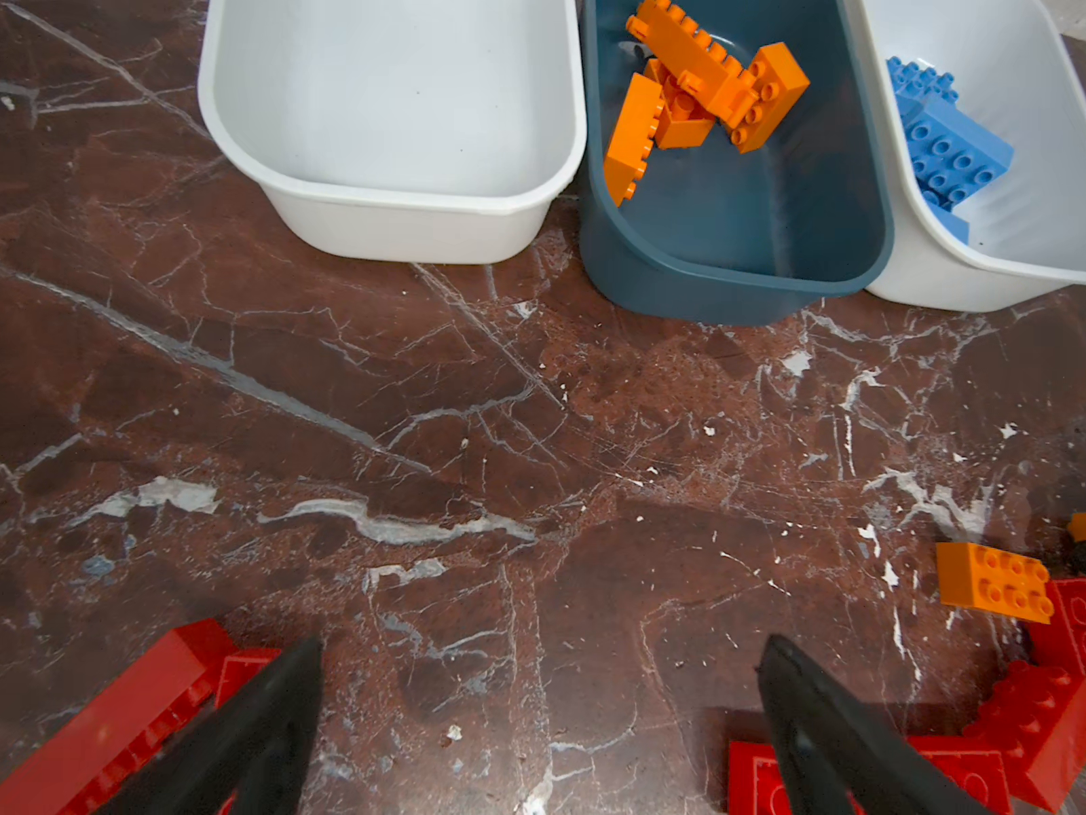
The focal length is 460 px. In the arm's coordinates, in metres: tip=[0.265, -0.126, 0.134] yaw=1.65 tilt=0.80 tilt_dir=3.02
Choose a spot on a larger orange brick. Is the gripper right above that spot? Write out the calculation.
Larger orange brick: pixel (996, 581)
Where the gripper would land: (479, 613)
Gap right in the image ≈ 0.278 m
Gap up in the image ≈ 0.010 m
Image right, in the arm's axes = (cos(yaw), sin(yaw)) = (cos(1.65), sin(1.65)) = (-0.079, 0.997)
Image up, in the arm's axes = (-sin(yaw), cos(yaw)) = (-0.997, -0.079)
Move = gap right * image right + gap up * image up = 0.278 * (-0.079, 0.997) + 0.010 * (-0.997, -0.079) = (-0.032, 0.276) m
New position = tip + move = (0.265, -0.126) + (-0.032, 0.276) = (0.233, 0.150) m
Distance to move = sqrt((-0.032)^2 + 0.276^2) = 0.278 m
Lined up (within 0.02 m)? 0.278 >= 0.02, so no
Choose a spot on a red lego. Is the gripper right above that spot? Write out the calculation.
Red lego: pixel (73, 773)
Where the gripper would land: (479, 613)
Gap right in the image ≈ -0.135 m
Gap up in the image ≈ -0.039 m
Image right, in the arm's axes = (cos(yaw), sin(yaw)) = (cos(1.65), sin(1.65)) = (-0.079, 0.997)
Image up, in the arm's axes = (-sin(yaw), cos(yaw)) = (-0.997, -0.079)
Move = gap right * image right + gap up * image up = -0.135 * (-0.079, 0.997) + (-0.039) * (-0.997, -0.079) = (0.050, -0.132) m
New position = tip + move = (0.265, -0.126) + (0.050, -0.132) = (0.315, -0.258) m
Distance to move = sqrt(0.050^2 + (-0.132)^2) = 0.141 m
Lined up (within 0.02 m)? 0.141 >= 0.02, so no
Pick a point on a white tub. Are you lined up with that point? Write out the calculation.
White tub: pixel (399, 117)
Where the gripper would land: (479, 613)
Gap right in the image ≈ -0.058 m
Gap up in the image ≈ 0.257 m
Image right, in the arm's axes = (cos(yaw), sin(yaw)) = (cos(1.65), sin(1.65)) = (-0.079, 0.997)
Image up, in the arm's axes = (-sin(yaw), cos(yaw)) = (-0.997, -0.079)
Move = gap right * image right + gap up * image up = -0.058 * (-0.079, 0.997) + 0.257 * (-0.997, -0.079) = (-0.252, -0.078) m
New position = tip + move = (0.265, -0.126) + (-0.252, -0.078) = (0.013, -0.204) m
Distance to move = sqrt((-0.252)^2 + (-0.078)^2) = 0.264 m
Lined up (within 0.02 m)? 0.264 >= 0.02, so no
